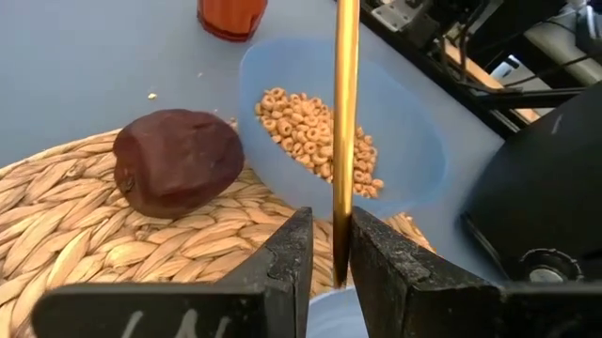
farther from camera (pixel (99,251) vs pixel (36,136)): pixel (36,136)
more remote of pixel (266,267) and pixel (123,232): pixel (123,232)
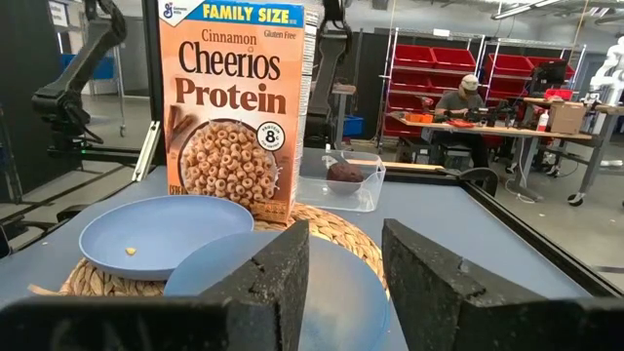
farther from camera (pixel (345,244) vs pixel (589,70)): pixel (589,70)
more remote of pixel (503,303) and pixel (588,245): pixel (588,245)
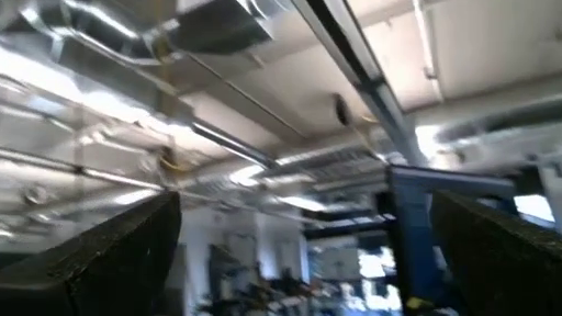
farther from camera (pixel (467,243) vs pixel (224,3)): pixel (224,3)
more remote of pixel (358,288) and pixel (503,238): pixel (358,288)
